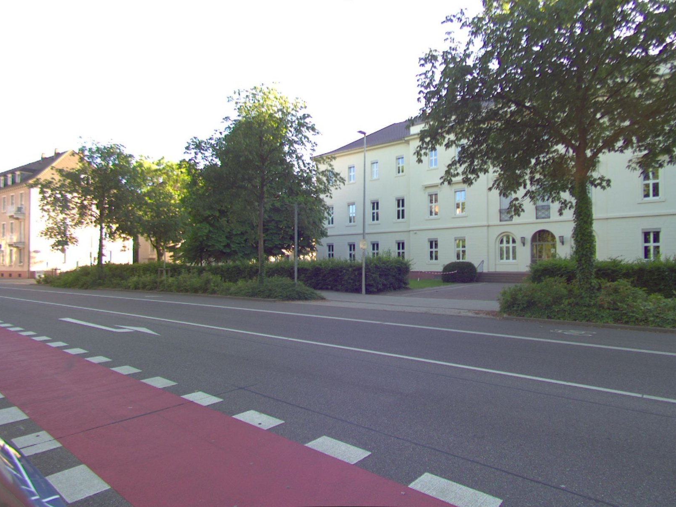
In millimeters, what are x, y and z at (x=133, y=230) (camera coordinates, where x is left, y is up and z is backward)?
(14520, 1549, -30397)

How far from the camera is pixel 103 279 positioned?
30432 mm

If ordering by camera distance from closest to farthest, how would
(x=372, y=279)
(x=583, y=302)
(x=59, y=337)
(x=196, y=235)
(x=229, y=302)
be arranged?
(x=59, y=337)
(x=583, y=302)
(x=229, y=302)
(x=372, y=279)
(x=196, y=235)

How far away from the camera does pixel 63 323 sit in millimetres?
10884

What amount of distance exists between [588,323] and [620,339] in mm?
2162

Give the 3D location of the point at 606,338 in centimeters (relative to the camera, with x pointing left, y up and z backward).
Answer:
(-563, -172, -867)

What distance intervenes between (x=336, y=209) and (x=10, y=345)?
38.5 m

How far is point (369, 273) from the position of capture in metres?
22.5

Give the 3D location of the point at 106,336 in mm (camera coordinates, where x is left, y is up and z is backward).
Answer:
(4726, -1657, -8782)

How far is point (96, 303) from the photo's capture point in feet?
57.3

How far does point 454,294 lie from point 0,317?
18772mm

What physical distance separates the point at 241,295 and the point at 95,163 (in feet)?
60.9

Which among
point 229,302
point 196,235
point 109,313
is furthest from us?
point 196,235

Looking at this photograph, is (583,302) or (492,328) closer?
(492,328)

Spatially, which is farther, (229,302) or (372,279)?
(372,279)

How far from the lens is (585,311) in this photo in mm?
11008

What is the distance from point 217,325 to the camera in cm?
1063

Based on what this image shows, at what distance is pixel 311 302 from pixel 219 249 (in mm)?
15850

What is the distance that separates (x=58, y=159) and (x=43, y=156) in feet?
19.5

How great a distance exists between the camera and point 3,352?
23.8 ft

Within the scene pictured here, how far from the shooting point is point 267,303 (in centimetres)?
1835

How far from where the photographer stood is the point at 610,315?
1053cm

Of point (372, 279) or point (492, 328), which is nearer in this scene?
point (492, 328)
